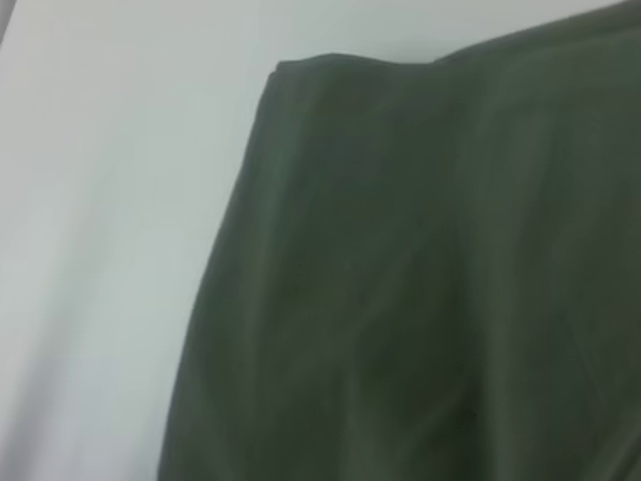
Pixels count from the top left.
Which is closer to where the photo was taken from, the point at <9, 352> or the point at <635, 5>? The point at <635, 5>
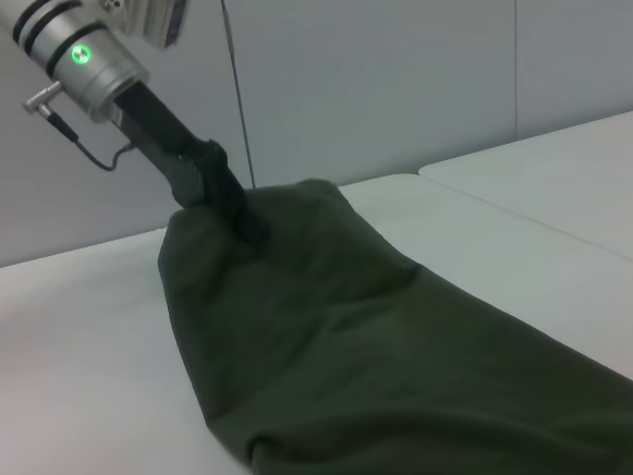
Which is closer to where the photo was taken from, the point at <171, 124> or the point at <362, 101>? The point at <171, 124>
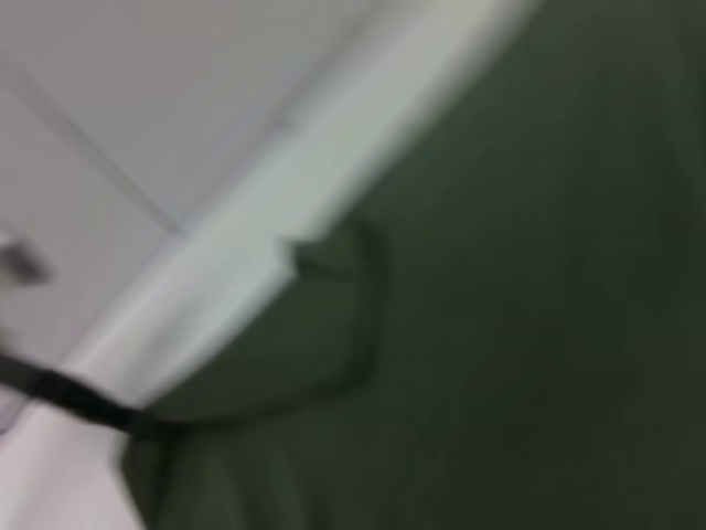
Which is closer to where the photo was taken from, the point at <621, 304> or the point at <405, 300>? The point at <621, 304>
